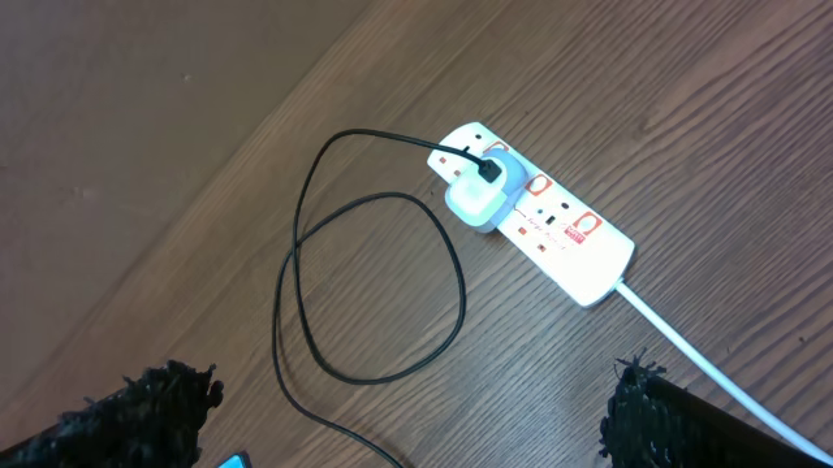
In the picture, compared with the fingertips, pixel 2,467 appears lower.
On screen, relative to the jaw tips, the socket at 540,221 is higher.
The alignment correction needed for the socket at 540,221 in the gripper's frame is 11 centimetres right and 7 centimetres down.
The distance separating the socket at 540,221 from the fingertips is 29 centimetres.
